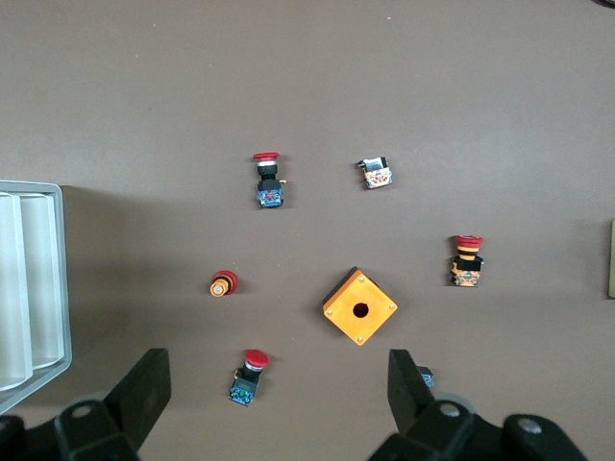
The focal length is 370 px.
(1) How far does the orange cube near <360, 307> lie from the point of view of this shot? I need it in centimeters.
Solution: 52.3 cm
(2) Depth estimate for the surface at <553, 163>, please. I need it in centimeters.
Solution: 55.9 cm
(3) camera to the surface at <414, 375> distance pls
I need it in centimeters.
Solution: 12.8 cm
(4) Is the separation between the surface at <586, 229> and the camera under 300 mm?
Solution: nope
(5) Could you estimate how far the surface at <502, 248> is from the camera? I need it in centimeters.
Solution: 57.1 cm
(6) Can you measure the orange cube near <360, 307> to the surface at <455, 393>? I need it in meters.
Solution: 0.234 m
